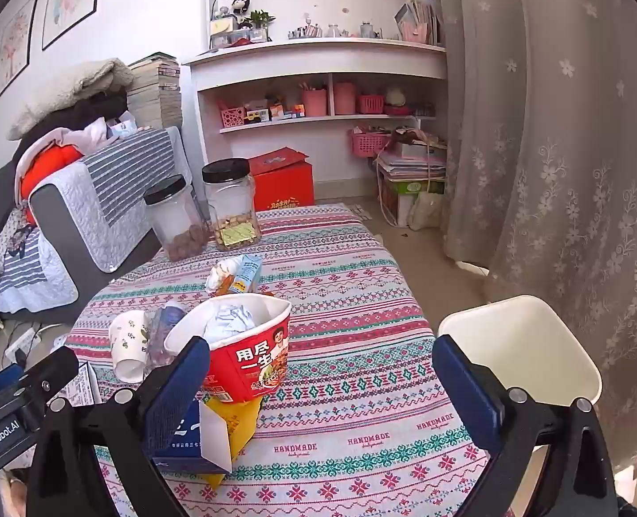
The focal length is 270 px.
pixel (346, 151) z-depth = 1311 mm
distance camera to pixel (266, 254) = 510 mm
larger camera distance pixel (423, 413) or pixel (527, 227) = pixel (527, 227)
